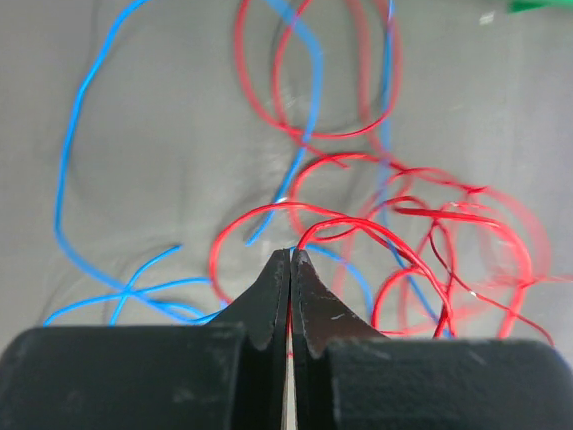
What's the camera's distance to the spot at (209,111) (centimeters)? Roughly is fine. Digits only.
Answer: 18
Between the spot at (136,227) and the spot at (571,409), what's closest to the camera?
Answer: spot at (571,409)
Quick one: depth of the spot at (568,107) (centimeters)? Roughly is fine. Digits only.
Answer: 27
